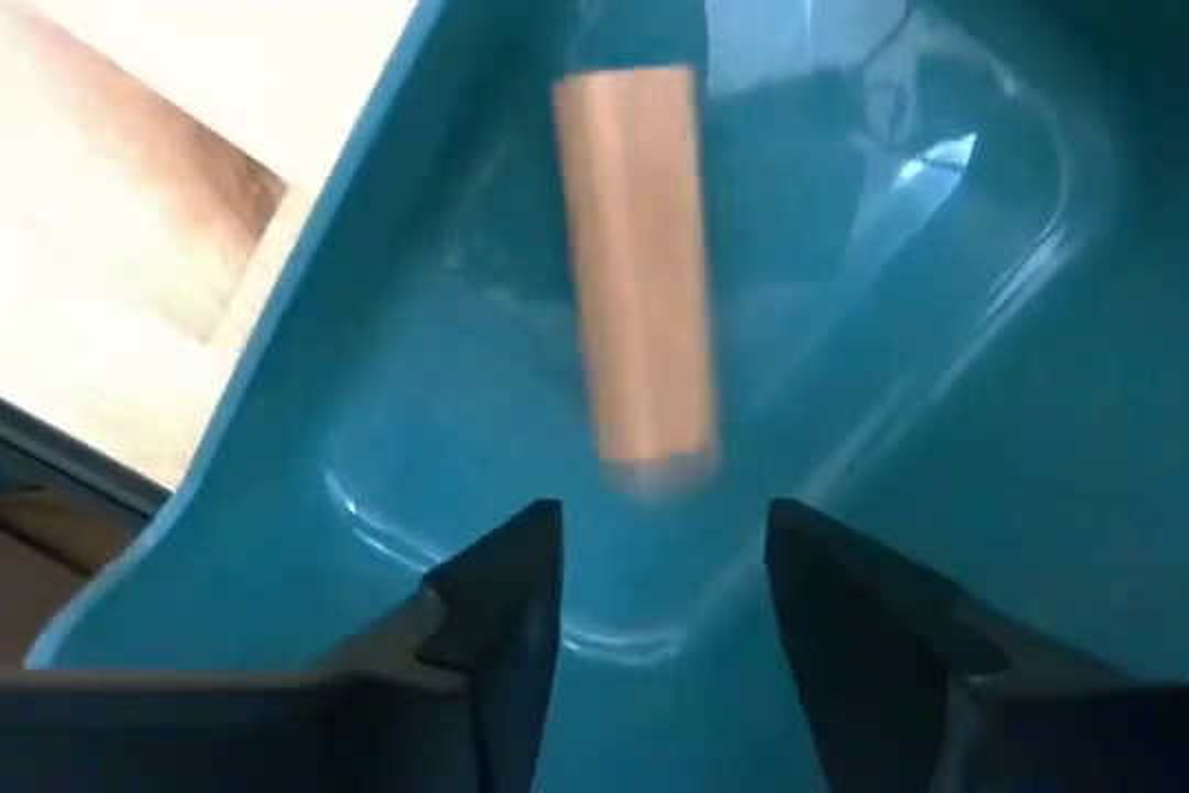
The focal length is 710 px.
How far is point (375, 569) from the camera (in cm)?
17.7
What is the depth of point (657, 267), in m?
0.14
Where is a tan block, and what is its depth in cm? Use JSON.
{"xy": [639, 263], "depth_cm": 13.5}
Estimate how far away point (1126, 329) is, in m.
0.14
